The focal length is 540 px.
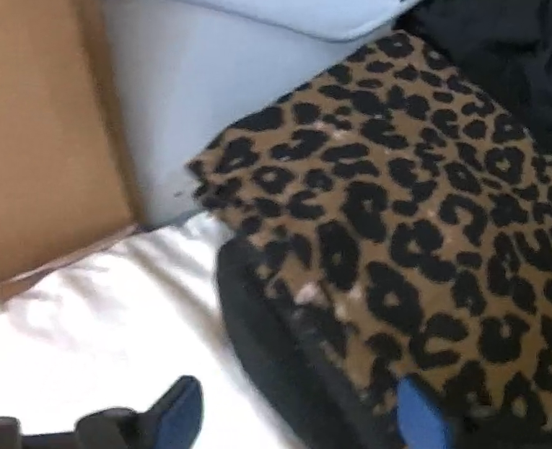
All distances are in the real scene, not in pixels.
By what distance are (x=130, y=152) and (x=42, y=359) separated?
0.120m

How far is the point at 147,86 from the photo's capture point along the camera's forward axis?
268mm

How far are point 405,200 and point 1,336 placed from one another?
21.7cm

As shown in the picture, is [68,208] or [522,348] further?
[68,208]

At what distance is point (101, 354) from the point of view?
0.255 m

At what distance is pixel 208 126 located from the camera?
312 mm

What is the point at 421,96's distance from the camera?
301 millimetres

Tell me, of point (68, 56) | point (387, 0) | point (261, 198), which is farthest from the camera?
point (387, 0)

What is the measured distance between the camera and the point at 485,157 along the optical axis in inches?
10.82

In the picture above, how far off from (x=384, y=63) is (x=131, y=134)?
0.509ft

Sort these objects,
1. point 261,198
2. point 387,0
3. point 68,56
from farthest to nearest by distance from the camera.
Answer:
point 387,0
point 261,198
point 68,56

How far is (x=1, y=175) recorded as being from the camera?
22.7 centimetres

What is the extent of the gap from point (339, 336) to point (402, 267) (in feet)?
0.131

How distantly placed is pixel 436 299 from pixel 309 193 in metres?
0.075

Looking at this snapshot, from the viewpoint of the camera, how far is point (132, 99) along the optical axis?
26.7 cm

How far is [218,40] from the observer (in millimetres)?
274

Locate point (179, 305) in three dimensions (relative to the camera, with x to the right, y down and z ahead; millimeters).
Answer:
(-51, 42, 277)

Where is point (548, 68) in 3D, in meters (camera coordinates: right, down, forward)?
(0.199, -0.118, 0.345)

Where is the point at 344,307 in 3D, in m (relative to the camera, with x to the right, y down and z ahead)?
(0.027, 0.033, 0.207)

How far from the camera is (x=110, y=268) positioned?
11.36 inches

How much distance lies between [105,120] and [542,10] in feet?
1.066

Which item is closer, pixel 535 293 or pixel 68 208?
pixel 535 293

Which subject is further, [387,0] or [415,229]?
[387,0]
